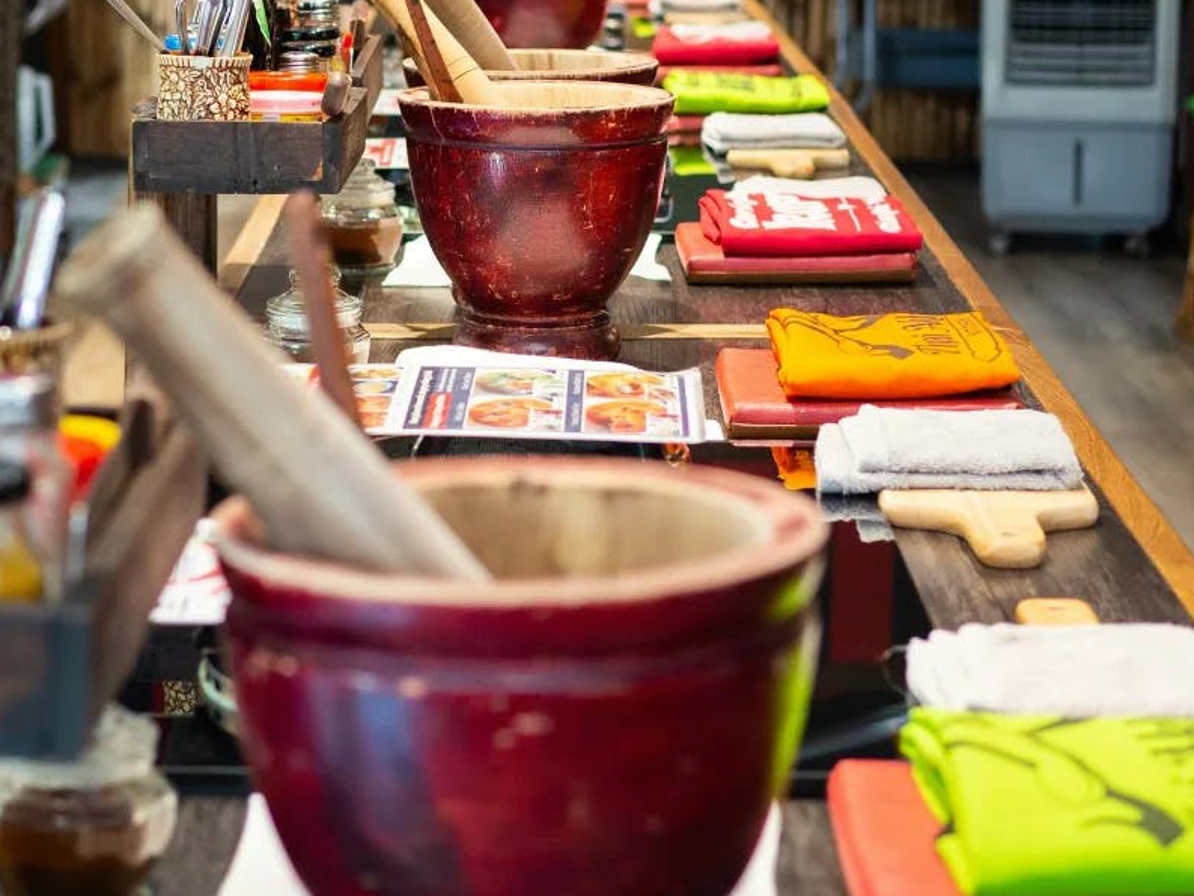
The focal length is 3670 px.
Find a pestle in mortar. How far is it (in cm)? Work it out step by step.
Pixel: (255, 407)
Edge pixels: (88, 237), (475, 580)
Size in the image = √((475 − 88)² + (580 − 237)²) = 517 px
Real size ≈ 18.2 cm
Distance = focal length × real size ÷ size in the image = 3670 × 18.2 ÷ 517 = 129.2 cm
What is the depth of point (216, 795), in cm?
166.6
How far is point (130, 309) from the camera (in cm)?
124.0
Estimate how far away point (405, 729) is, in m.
1.254
